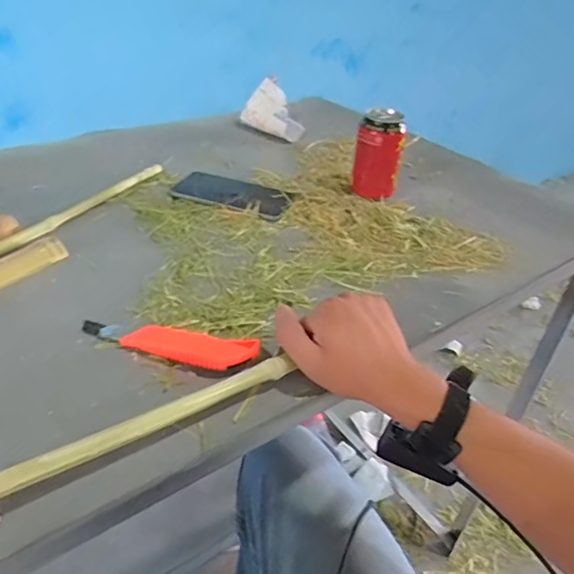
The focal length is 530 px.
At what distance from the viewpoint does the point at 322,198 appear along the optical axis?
737 mm

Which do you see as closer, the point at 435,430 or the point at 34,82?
the point at 435,430

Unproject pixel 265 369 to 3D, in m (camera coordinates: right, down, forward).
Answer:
(-0.018, 0.068, 0.431)

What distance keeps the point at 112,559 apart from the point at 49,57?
5.882ft

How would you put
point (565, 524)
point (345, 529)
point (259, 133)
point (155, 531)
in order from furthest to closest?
point (155, 531) → point (259, 133) → point (345, 529) → point (565, 524)

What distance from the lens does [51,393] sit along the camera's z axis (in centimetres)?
43.0

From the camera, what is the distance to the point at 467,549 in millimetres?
1208

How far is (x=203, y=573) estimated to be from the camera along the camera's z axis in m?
1.097

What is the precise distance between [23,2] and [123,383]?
200.6 centimetres

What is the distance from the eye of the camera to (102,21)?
1917 millimetres

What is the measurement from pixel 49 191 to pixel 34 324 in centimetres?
31.9

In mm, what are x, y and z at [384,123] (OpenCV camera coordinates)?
(129, -217, 698)

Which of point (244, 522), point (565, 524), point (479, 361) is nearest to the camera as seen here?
point (565, 524)

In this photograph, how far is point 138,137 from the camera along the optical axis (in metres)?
0.807

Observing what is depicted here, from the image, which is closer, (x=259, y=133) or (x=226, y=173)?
(x=226, y=173)

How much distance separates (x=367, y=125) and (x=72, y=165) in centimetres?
42.3

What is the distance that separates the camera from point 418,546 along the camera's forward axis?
1214 mm

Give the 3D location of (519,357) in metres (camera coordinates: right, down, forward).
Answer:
(0.807, 0.246, 1.828)

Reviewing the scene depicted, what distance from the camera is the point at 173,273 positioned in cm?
57.0

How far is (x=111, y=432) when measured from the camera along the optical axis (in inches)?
14.59

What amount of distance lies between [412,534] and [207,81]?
164.2 centimetres

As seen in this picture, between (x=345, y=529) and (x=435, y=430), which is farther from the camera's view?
(x=345, y=529)

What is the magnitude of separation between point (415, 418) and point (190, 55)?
6.051 ft
